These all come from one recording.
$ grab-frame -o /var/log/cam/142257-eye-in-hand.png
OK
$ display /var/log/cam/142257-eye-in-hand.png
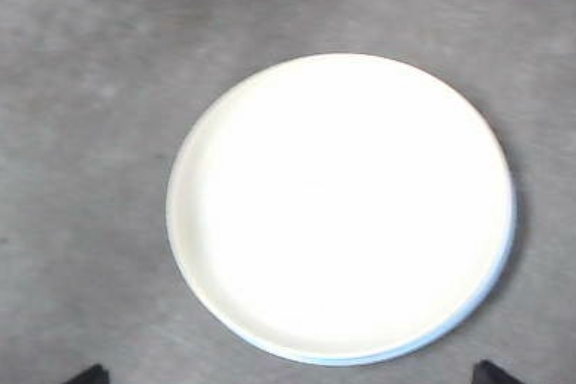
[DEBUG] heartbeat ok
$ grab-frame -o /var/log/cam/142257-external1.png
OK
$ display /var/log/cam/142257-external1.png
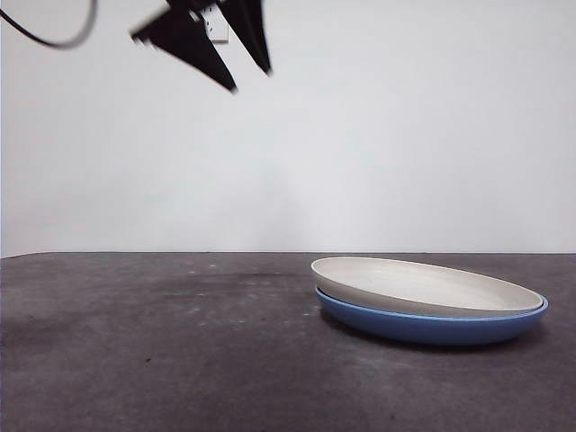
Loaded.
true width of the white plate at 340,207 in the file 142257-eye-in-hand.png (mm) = 218
